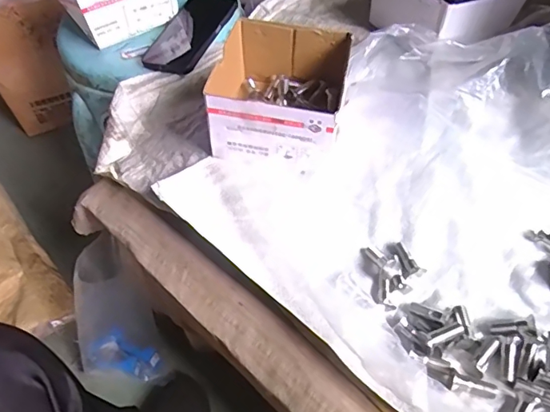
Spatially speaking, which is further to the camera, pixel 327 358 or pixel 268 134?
pixel 268 134

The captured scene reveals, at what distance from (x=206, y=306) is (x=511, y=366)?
0.27m

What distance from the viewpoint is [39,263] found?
839mm

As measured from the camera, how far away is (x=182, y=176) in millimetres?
495

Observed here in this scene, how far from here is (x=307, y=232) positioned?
466 mm

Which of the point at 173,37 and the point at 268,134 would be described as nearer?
the point at 268,134

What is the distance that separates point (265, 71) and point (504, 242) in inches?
12.99

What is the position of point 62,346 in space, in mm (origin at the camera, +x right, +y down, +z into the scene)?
(-336, 223, 767)

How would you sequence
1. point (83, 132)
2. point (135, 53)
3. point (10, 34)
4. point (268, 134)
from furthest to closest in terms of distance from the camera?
point (10, 34) > point (83, 132) > point (135, 53) > point (268, 134)

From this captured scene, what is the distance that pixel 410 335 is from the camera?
407 mm

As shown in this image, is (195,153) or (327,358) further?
(195,153)

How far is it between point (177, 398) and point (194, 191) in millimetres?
333

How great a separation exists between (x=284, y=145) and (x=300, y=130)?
0.03 m

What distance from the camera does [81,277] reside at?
2.004 ft

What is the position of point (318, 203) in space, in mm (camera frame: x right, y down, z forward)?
(43, -3, 478)

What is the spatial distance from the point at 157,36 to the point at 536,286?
56.8 centimetres

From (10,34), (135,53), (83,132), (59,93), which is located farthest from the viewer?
(59,93)

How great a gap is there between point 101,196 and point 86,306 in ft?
0.67

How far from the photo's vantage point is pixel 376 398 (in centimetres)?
38.7

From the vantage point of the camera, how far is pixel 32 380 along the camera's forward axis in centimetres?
33.6

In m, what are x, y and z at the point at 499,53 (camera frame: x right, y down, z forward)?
(0.233, -0.159, 0.505)

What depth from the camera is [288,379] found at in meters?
0.42

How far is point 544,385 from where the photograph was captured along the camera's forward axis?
37.0 cm
